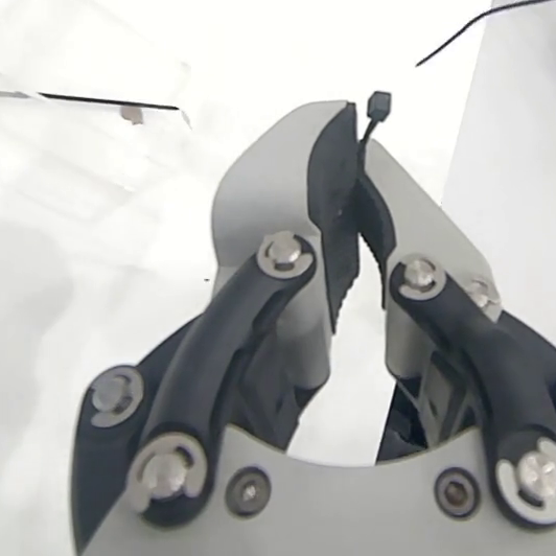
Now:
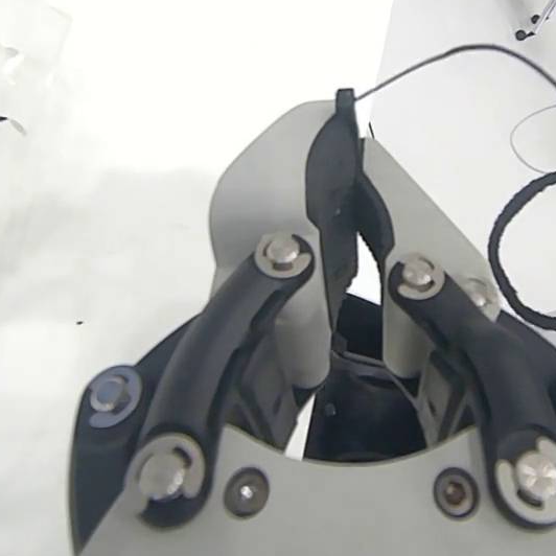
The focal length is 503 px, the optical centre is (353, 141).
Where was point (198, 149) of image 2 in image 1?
hidden
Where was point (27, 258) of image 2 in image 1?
[176, 219]
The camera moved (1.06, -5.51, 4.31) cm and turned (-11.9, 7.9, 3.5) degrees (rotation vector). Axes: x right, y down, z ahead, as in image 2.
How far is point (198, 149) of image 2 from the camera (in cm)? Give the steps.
Same point in image 1: hidden, so can't triangulate
Depth ≈ 28.9 cm
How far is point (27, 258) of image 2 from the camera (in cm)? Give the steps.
Same point in image 1: (176, 219)
Lens distortion: too large to triangulate
Depth ≈ 20.7 cm
